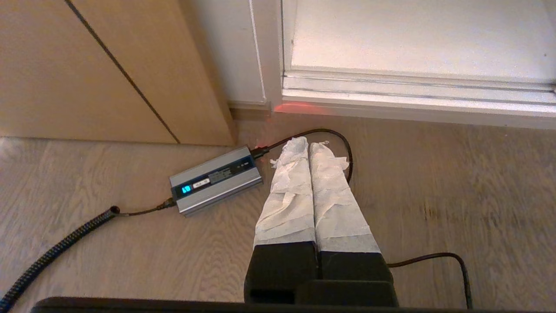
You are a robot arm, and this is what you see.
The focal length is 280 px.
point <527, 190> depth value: 74.7 centimetres
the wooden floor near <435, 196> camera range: 74.7 centimetres
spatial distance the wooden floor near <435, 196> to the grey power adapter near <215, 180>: 58.4 centimetres
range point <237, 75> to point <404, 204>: 55.4 centimetres
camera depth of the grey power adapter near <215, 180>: 73.9 centimetres
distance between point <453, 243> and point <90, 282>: 91.2 centimetres
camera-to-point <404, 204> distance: 74.1 centimetres
